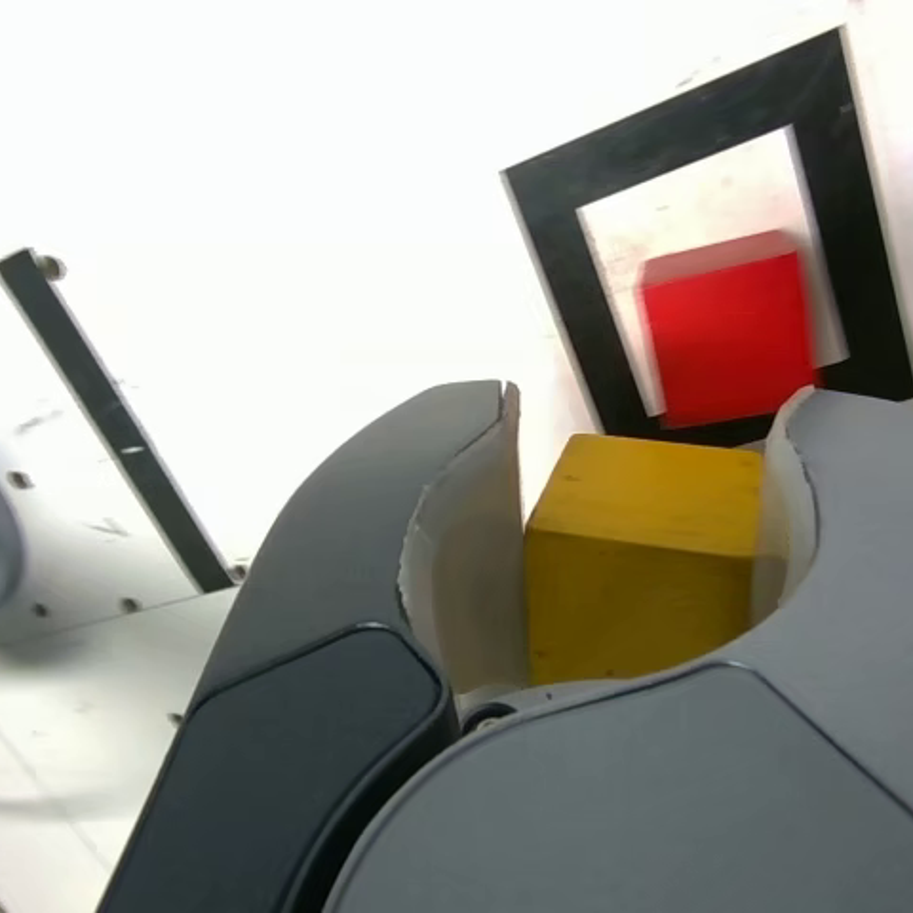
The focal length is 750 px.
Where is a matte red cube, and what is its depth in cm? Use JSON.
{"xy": [727, 314], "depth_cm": 18.4}
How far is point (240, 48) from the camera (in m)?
0.221
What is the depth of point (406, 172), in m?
0.227
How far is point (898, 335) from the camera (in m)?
0.218
